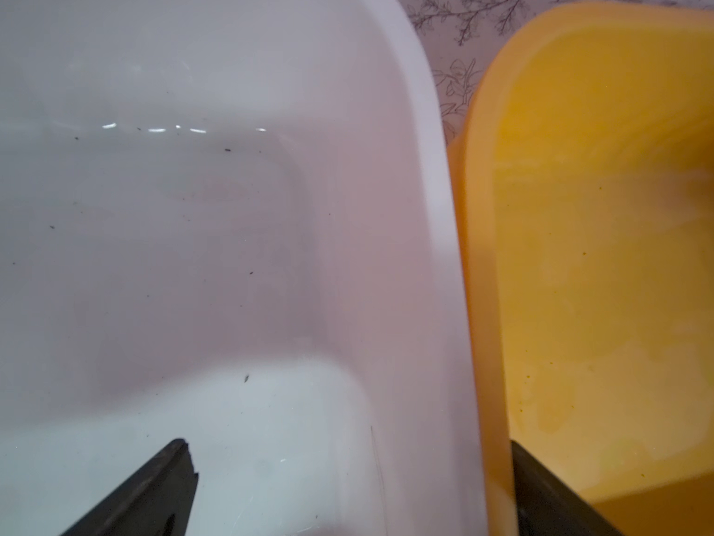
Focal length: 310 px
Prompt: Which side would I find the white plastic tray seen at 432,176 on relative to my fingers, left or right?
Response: right

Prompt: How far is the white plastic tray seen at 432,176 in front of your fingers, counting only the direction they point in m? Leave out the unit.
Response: 0.015

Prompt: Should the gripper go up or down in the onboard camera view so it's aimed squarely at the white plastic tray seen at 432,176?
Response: up

